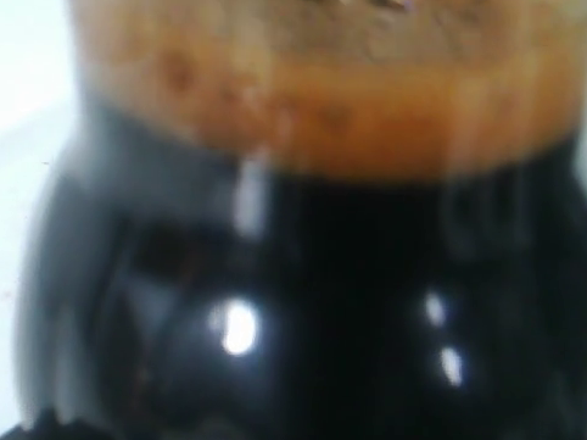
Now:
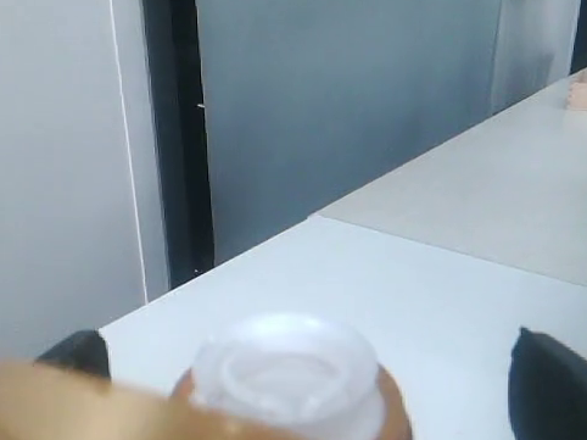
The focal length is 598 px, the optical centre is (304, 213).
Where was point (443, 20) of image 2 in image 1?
out of view
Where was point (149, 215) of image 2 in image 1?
out of view
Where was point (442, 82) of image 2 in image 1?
out of view
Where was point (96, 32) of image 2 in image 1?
out of view
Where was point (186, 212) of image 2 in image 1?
out of view
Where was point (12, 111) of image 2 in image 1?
out of view
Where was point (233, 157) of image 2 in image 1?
out of view
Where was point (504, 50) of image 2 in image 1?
out of view
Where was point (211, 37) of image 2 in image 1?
out of view
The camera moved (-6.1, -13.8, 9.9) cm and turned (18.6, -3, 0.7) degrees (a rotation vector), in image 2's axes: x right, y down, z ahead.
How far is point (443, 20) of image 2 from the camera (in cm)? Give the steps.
In image 1: out of view, so can't triangulate
Depth ≈ 169.8 cm
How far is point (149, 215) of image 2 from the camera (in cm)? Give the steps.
In image 1: out of view, so can't triangulate
Depth ≈ 95.2 cm
